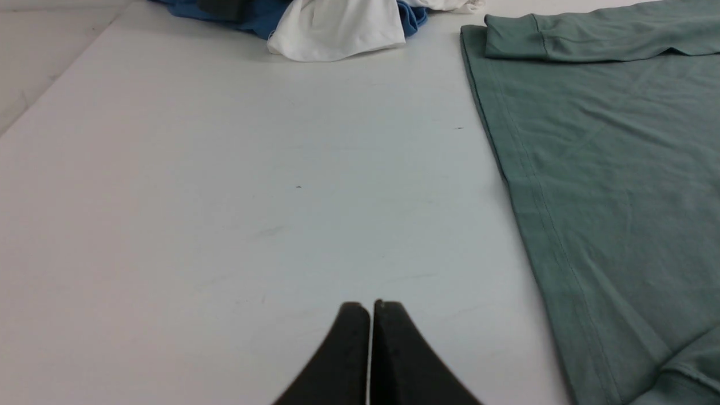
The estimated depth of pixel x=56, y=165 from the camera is 40.7 centimeters.
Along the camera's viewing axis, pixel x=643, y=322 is 26.3 centimeters out.
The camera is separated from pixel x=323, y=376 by 8.2 centimeters.
